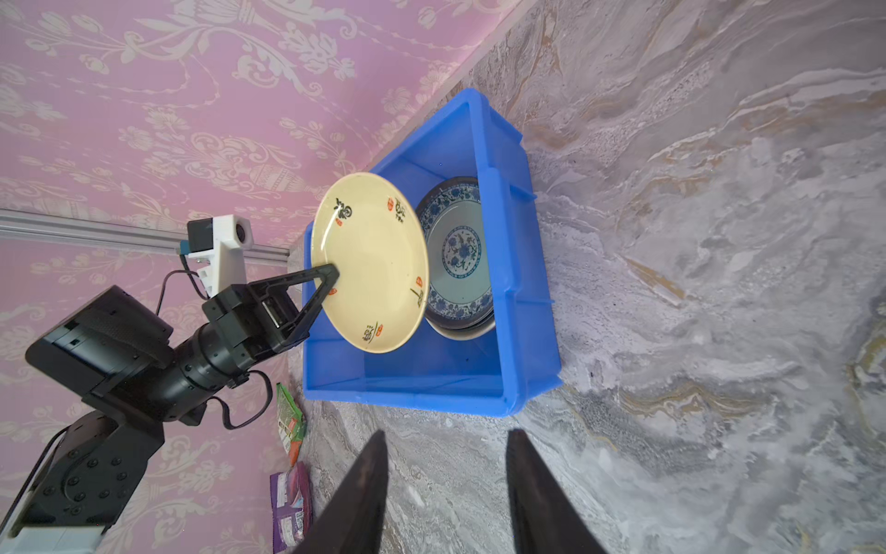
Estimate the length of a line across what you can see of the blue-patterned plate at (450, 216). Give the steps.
Physical size ≈ 15.4 cm
Opposite edges: (447, 180), (460, 329)
Size in pixels = √((460 − 447)² + (329 − 180)²) = 150 px
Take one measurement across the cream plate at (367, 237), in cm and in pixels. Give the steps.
Physical size ≈ 15.0 cm
Opposite edges: (348, 175), (393, 349)
Size in pixels = √((393 − 348)² + (349 − 175)²) = 180 px
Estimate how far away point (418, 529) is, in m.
0.393
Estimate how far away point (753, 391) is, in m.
0.194
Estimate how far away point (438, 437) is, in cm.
38.2
